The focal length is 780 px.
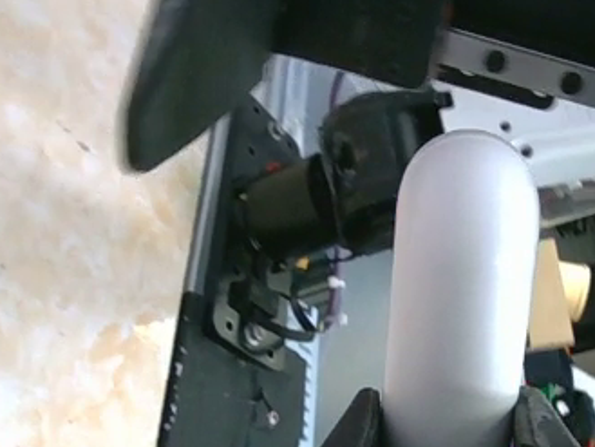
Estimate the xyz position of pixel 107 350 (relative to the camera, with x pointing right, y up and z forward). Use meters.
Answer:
(-0.093, -0.064, 0.411)

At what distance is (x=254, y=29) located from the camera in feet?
0.59

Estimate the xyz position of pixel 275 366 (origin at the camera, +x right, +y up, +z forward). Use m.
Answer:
(-0.013, -0.092, 0.509)

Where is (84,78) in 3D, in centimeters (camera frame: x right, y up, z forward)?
(-11.2, 7.7, 46.6)

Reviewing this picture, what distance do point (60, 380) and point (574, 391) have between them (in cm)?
291.6

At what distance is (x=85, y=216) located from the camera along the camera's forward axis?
43.1cm

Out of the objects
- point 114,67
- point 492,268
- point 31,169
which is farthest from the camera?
point 114,67

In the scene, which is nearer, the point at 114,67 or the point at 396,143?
the point at 396,143

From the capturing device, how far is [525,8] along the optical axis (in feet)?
0.63

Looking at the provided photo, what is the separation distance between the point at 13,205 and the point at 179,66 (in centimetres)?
27.1

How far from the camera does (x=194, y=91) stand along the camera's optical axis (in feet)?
0.51

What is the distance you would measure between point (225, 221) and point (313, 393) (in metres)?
0.13

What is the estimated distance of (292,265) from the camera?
1.781 ft

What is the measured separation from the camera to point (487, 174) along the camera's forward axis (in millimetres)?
122

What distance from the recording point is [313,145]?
665 mm

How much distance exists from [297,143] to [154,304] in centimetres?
21.7

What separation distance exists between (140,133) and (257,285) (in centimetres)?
37.1

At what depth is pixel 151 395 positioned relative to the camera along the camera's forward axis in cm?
42.3

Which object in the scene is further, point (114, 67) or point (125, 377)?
point (114, 67)

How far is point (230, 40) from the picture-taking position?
0.17 meters

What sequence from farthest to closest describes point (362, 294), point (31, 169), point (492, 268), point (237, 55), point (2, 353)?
1. point (362, 294)
2. point (31, 169)
3. point (2, 353)
4. point (237, 55)
5. point (492, 268)

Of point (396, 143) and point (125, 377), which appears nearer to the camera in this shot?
point (125, 377)

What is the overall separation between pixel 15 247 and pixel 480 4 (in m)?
0.27
